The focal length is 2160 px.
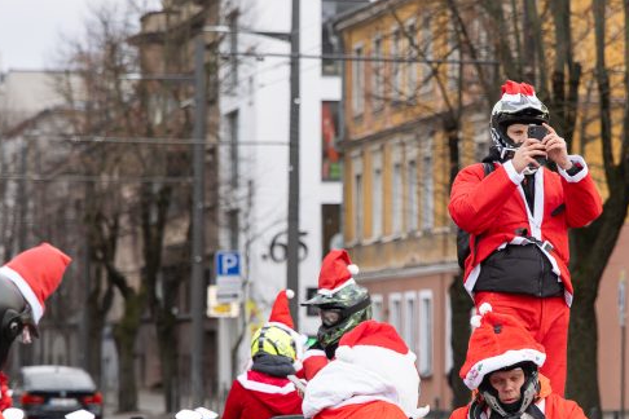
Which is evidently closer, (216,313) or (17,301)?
(17,301)

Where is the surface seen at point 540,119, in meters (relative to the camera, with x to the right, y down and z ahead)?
(1.30, -0.52, 12.43)

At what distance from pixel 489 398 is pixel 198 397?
35982 millimetres

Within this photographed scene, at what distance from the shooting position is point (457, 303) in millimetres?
37552

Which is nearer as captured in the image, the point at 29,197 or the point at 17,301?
the point at 17,301

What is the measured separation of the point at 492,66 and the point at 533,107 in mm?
22698

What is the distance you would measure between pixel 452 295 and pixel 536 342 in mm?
25914

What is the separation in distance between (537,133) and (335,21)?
2320 inches

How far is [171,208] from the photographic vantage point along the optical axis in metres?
68.5

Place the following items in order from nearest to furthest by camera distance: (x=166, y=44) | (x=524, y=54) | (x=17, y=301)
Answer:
1. (x=17, y=301)
2. (x=524, y=54)
3. (x=166, y=44)

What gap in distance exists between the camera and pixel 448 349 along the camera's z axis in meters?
61.5

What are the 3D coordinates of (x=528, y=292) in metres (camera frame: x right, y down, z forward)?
(1.26, 0.49, 12.62)

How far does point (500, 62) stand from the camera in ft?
107

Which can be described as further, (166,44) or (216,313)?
(166,44)

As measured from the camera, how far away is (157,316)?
65307 millimetres

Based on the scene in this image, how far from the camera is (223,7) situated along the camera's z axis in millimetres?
71121

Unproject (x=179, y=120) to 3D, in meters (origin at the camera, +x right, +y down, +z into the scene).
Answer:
(-4.11, -2.69, 65.97)

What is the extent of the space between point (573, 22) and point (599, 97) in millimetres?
3795

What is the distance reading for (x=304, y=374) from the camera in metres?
14.6

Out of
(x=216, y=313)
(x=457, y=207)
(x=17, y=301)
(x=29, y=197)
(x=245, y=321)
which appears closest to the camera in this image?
(x=17, y=301)

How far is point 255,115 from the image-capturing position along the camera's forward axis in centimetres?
7899

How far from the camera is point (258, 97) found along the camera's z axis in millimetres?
79199

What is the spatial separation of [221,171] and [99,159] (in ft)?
17.9
